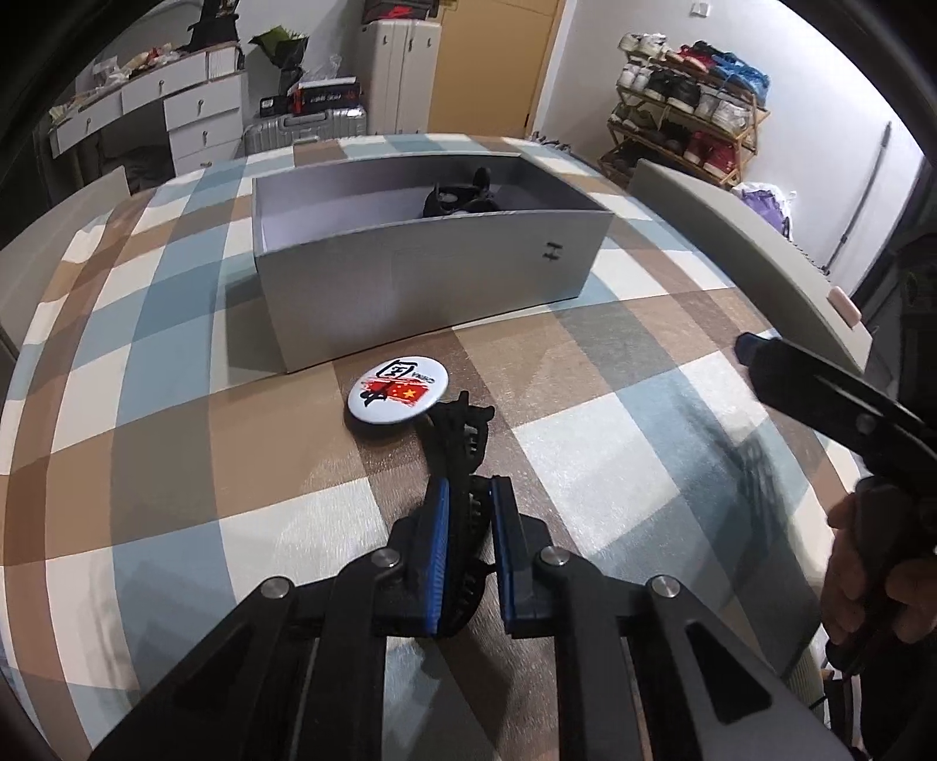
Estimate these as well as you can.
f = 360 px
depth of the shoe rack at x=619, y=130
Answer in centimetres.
119.8 centimetres

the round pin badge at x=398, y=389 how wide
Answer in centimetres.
4.2 centimetres

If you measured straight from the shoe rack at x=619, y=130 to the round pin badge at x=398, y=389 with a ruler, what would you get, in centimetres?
177.2 centimetres

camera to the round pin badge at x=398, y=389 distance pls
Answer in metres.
0.140 metres

